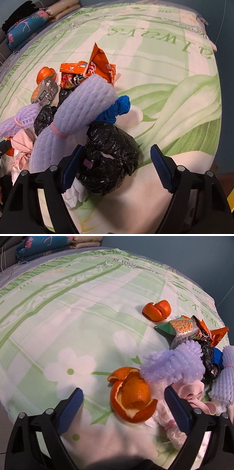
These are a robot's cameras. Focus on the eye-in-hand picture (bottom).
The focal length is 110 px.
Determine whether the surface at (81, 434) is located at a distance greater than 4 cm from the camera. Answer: yes
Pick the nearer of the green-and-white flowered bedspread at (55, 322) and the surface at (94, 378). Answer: surface at (94, 378)
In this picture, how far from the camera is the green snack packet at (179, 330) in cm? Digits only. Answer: 16.8
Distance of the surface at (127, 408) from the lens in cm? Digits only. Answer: 9.4
